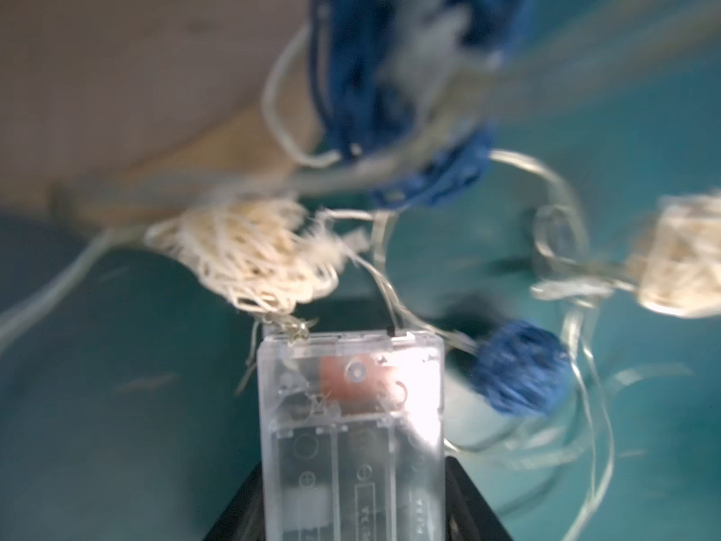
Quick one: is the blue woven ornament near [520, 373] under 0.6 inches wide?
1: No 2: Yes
1: No

